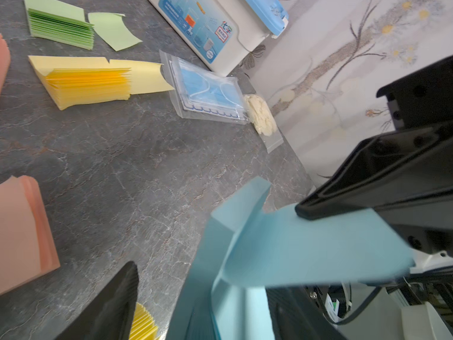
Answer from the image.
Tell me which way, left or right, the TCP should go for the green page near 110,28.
Left, no doubt.
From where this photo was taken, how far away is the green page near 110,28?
Somewhere near 36.7 cm.
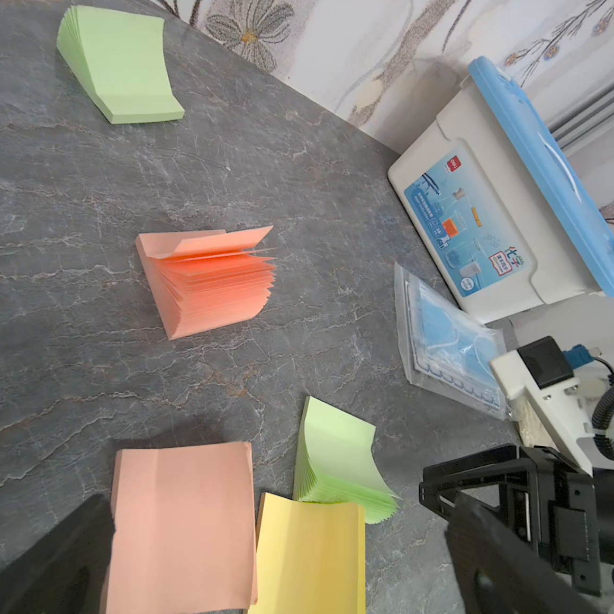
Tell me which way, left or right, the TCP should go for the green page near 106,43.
Left, no doubt.
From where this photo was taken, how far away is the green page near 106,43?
Somewhere near 28.2 cm.
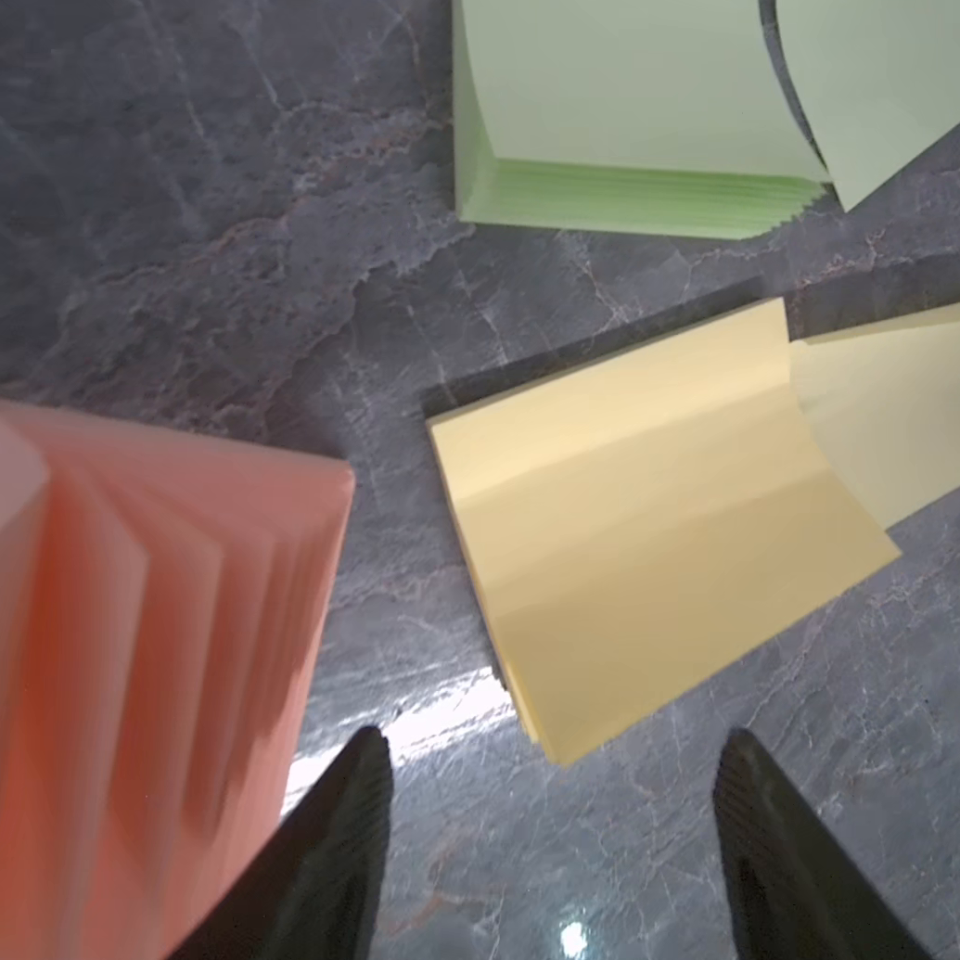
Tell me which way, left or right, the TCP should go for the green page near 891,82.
Right, no doubt.
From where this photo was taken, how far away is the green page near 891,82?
Somewhere near 17.8 cm.
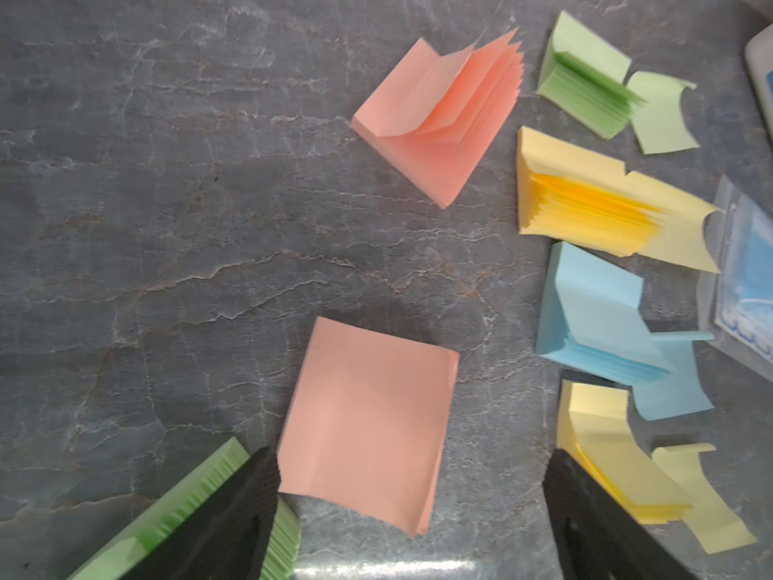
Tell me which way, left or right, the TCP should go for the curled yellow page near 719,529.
Right, no doubt.
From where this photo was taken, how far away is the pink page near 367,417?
Somewhere near 16.0 cm.
